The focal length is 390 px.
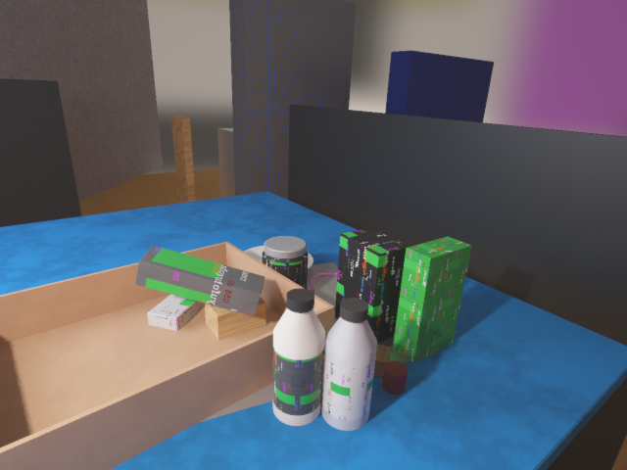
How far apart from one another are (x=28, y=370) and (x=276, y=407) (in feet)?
1.083

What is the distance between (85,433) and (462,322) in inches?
21.60

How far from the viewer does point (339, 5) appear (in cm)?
213.8

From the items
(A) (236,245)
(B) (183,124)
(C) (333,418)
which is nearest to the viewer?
(C) (333,418)

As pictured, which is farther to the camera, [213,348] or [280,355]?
[213,348]

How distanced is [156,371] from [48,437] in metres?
0.178

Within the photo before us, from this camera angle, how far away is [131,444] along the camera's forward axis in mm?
389

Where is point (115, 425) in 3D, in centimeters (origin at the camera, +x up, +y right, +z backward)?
(-18.1, -18.9, -37.1)

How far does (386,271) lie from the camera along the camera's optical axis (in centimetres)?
54.8

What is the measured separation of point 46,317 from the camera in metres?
0.575

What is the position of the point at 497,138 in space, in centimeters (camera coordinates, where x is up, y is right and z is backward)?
(20.1, 38.2, -81.1)

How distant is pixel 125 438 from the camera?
383 mm

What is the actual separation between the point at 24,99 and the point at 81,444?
1.923m

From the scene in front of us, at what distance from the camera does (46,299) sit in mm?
568

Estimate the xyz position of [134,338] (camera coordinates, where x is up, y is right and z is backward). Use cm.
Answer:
(-15.2, -26.3, -57.3)

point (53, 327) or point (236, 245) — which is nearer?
point (53, 327)

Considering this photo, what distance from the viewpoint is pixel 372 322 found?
0.567 m

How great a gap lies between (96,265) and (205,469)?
0.559 meters

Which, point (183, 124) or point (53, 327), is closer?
point (53, 327)

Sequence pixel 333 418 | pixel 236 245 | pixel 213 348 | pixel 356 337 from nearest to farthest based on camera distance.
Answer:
pixel 356 337 → pixel 333 418 → pixel 213 348 → pixel 236 245

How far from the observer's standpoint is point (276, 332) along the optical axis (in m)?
0.418

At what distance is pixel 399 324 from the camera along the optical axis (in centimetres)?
56.1

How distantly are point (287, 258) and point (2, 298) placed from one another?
0.401 meters
